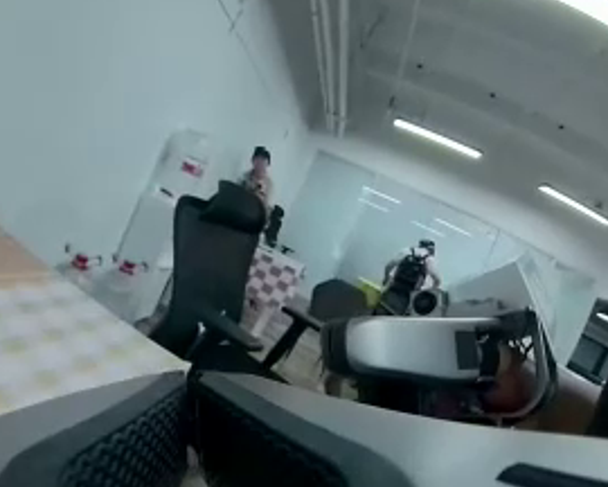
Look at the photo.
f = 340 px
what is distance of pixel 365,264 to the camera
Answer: 547 centimetres.
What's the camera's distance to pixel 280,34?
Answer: 291 centimetres.
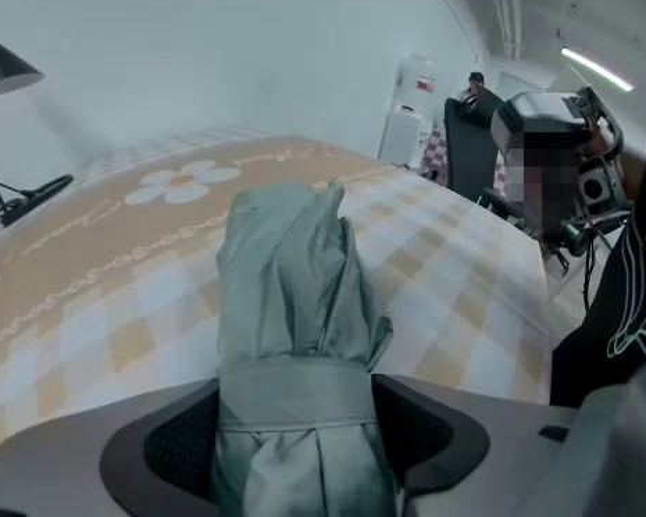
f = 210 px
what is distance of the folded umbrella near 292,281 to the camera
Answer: 8 centimetres.
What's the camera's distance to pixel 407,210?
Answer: 28 centimetres.
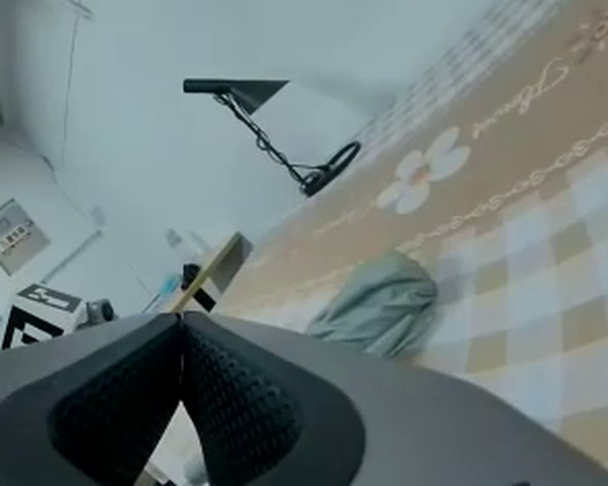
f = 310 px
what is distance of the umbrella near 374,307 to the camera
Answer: 31 centimetres.
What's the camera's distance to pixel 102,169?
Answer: 186 centimetres.
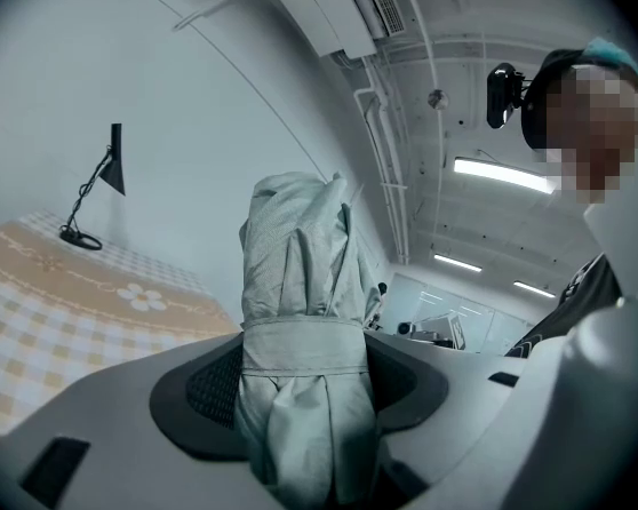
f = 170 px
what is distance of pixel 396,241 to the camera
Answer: 405 centimetres.
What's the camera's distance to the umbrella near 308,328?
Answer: 9 centimetres.
